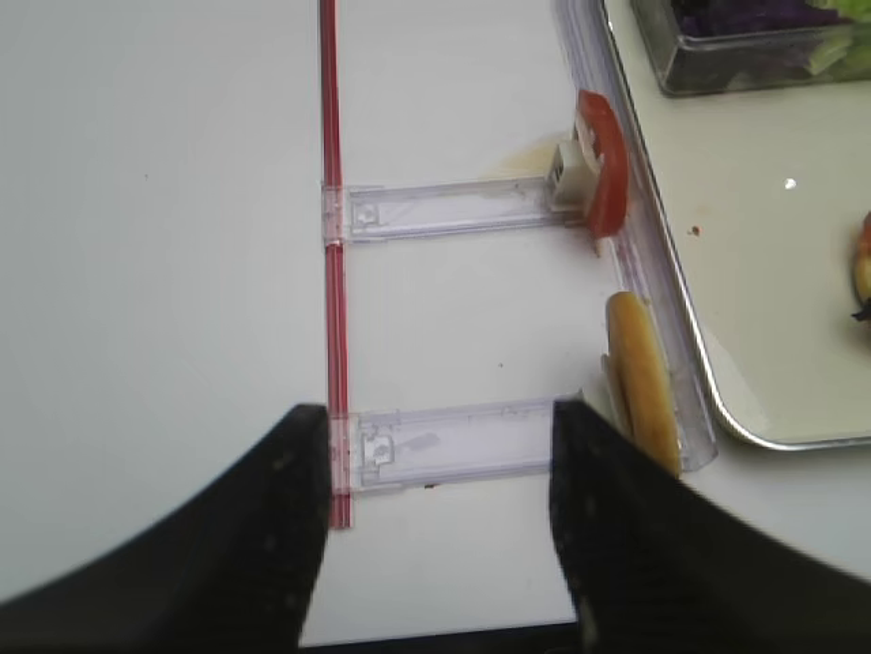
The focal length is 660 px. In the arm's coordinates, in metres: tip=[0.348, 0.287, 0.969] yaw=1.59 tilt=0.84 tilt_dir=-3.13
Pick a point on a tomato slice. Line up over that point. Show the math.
Tomato slice: at (606, 218)
Where the gripper would land: (433, 564)
Gap right in the image ≈ 0.092 m
Gap up in the image ≈ 0.164 m
Image right, in the arm's axes = (cos(yaw), sin(yaw)) = (cos(1.59), sin(1.59)) = (-0.019, 1.000)
Image up, in the arm's axes = (-sin(yaw), cos(yaw)) = (-1.000, -0.019)
Move = gap right × image right + gap up × image up = 0.092 × (-0.019, 1.000) + 0.164 × (-1.000, -0.019) = (-0.166, 0.089) m
New position = tip + move = (0.348, 0.287) + (-0.166, 0.089) = (0.182, 0.376) m
Length of the move = √((-0.166)² + 0.089²) = 0.188 m
Lined up to begin with (within 0.02 m)? 0.188 ≥ 0.02, so no
